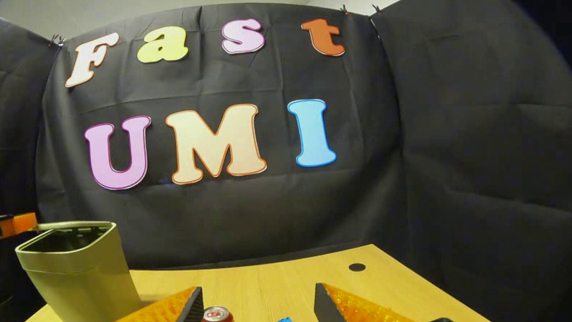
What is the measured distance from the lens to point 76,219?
674 millimetres

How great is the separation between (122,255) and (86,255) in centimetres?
14.3

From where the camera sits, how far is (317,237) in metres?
0.88

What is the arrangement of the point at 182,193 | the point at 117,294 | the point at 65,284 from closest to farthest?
the point at 65,284, the point at 117,294, the point at 182,193

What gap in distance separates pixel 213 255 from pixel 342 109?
2.740 ft

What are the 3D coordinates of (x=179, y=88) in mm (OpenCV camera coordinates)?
(-395, -341, 827)

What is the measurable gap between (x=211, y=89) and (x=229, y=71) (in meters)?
0.12

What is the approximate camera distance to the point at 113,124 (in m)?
0.75

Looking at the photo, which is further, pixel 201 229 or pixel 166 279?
pixel 201 229

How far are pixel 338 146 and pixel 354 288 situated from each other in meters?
0.60

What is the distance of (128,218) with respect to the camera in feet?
2.37

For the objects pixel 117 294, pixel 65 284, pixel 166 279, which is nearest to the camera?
pixel 65 284

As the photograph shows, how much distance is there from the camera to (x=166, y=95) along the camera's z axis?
31.96 inches

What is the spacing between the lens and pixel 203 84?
33.50 inches

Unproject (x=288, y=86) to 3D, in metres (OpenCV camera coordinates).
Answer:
(0.019, -0.341, 0.922)

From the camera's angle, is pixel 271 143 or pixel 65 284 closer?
pixel 65 284

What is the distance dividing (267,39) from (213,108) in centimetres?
45.1

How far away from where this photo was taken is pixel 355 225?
925 millimetres

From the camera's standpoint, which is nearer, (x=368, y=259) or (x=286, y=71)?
(x=368, y=259)

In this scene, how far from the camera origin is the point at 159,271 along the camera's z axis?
25.93 inches

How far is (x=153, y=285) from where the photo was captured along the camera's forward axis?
0.55 m

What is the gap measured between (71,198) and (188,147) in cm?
57.9

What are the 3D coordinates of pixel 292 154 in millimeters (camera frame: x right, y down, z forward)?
(26, -31, 891)
